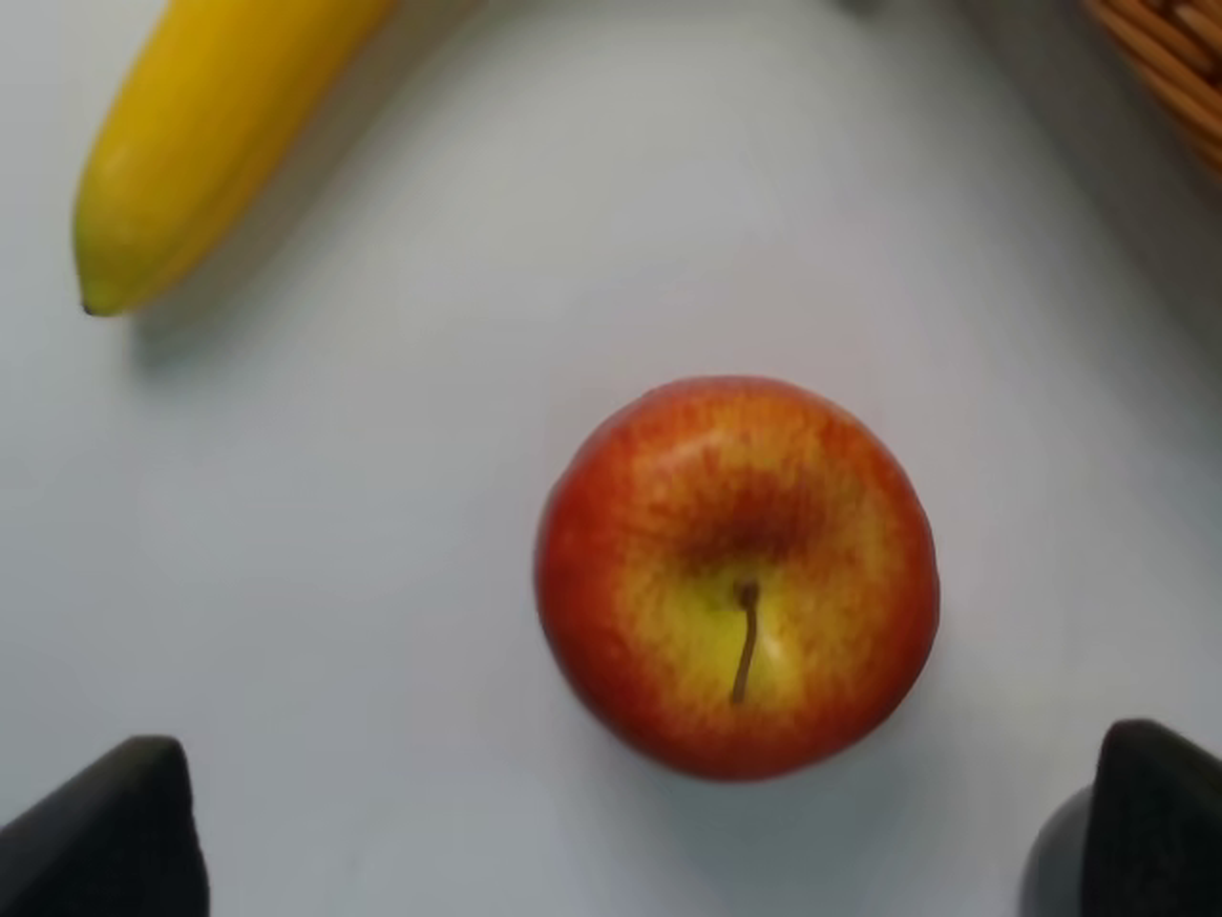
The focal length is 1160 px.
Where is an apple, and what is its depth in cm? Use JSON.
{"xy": [736, 568], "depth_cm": 21.4}
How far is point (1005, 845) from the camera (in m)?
0.28
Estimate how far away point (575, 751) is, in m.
0.29
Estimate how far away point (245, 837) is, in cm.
29.6
